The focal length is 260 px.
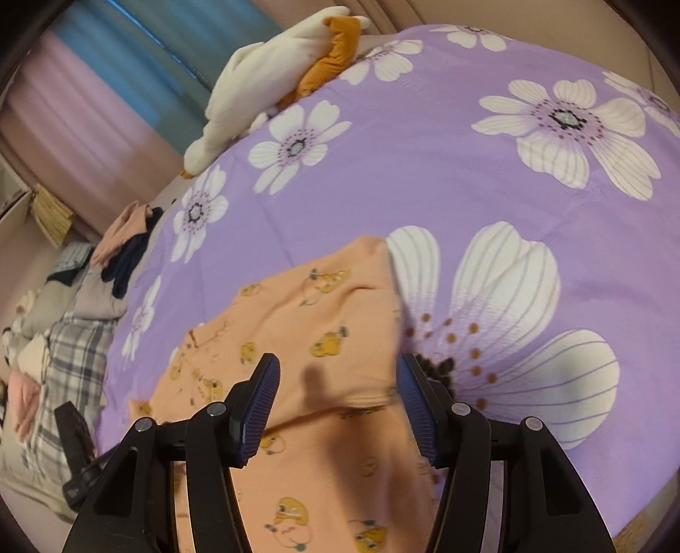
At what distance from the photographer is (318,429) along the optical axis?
0.507 feet

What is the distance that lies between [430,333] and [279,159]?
1.559ft

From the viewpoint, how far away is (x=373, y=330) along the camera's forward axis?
140 mm

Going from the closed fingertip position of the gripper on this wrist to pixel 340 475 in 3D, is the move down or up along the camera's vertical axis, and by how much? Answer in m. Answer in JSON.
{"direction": "down", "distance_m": 0.072}

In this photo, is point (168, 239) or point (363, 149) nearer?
point (363, 149)

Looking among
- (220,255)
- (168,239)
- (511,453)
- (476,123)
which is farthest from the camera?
(168,239)

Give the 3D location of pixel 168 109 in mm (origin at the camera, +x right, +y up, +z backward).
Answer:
(-869, 931, -876)

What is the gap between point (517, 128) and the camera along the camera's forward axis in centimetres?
18.8

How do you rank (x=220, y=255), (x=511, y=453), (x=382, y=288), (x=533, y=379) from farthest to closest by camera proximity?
(x=220, y=255) → (x=382, y=288) → (x=533, y=379) → (x=511, y=453)

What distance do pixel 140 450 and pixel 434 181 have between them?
26.7 cm

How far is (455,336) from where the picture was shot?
142mm

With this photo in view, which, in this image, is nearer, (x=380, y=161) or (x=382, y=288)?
(x=382, y=288)

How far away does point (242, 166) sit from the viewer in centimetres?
50.8

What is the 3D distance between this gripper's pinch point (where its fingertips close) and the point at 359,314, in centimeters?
3.4

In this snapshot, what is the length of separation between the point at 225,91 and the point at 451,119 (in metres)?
0.547

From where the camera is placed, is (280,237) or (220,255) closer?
(280,237)

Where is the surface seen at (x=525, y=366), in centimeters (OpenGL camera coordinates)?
(9.9, -3.9, -11.0)

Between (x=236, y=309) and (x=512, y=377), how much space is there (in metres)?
0.255

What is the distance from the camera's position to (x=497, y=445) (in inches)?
2.39

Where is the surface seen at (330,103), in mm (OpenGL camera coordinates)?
(-19, 397, -449)

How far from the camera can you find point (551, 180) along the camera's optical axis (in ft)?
0.480

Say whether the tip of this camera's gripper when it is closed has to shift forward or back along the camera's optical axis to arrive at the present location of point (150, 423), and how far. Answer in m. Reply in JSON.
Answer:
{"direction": "back", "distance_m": 0.068}

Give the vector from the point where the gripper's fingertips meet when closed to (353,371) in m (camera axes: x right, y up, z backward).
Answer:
(0.006, -0.005, -0.004)

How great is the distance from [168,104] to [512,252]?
1.525 meters

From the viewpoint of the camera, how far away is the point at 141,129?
2.941 ft

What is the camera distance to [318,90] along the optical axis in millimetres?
463

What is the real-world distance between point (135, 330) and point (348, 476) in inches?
27.00
